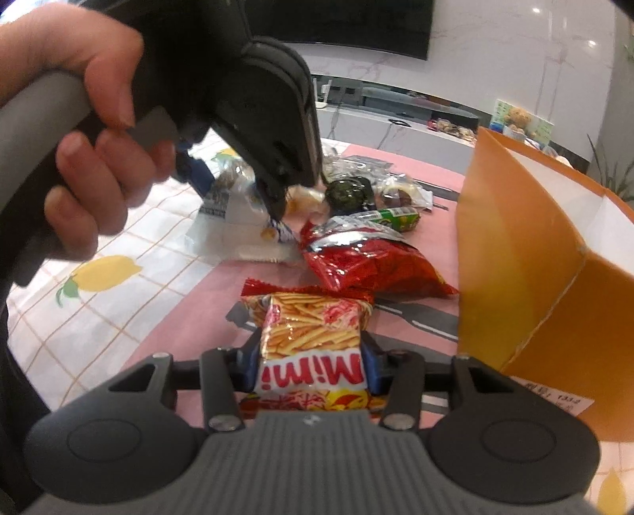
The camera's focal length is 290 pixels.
Point to a packet, then give the depth in centimetres. -> (233, 234), 21.5 cm
Where in the image do you see a red chip bag, and how far from the camera (in centimetres)? -> (364, 261), 18.7 cm
